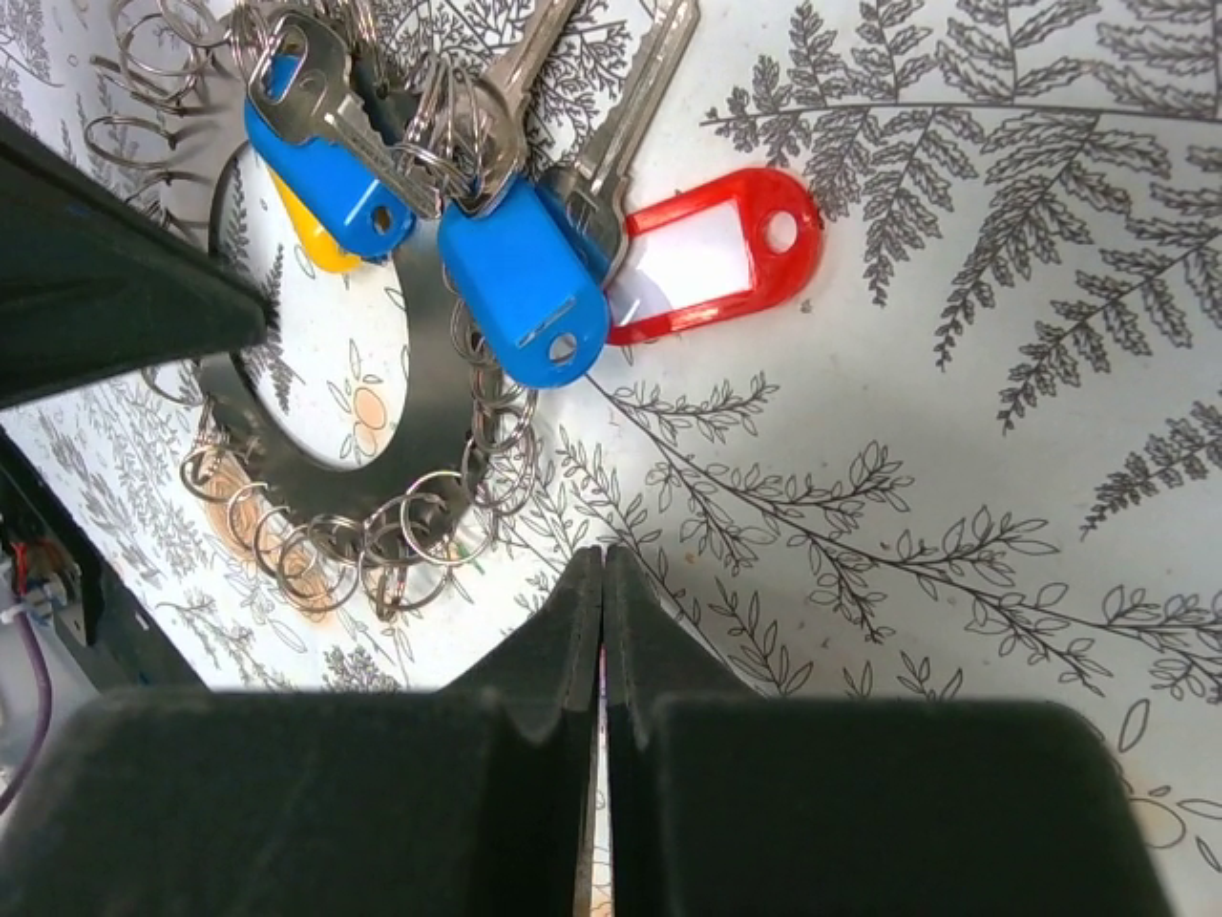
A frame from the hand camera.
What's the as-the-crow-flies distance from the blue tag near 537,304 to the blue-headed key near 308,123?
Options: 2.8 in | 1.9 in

2.8 in

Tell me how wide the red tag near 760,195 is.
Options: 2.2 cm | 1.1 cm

2.2 cm

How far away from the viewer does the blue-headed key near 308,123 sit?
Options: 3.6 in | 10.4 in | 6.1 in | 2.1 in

6.1 in

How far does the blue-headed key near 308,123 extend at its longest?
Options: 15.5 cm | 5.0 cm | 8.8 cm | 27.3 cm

5.0 cm

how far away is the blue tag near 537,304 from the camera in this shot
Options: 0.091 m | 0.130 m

0.130 m

